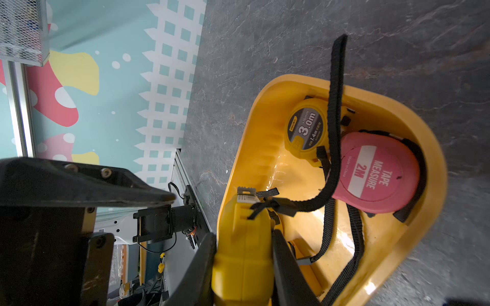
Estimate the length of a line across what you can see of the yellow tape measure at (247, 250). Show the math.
Physical size: about 2.5 cm
Edges: (217, 250), (271, 250)
Size in pixels = 271 - 217 = 54 px
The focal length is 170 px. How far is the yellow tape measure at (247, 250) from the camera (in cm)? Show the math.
Distance = focal length * physical size / size in pixels = 170 * 2.5 / 54 = 7.9 cm
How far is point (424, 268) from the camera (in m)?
0.129
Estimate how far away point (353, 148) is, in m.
0.148
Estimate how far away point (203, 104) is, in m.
0.501
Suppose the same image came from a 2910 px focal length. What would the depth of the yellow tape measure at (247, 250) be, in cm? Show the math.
Distance = focal length * physical size / size in pixels = 2910 * 2.5 / 54 = 134.7 cm
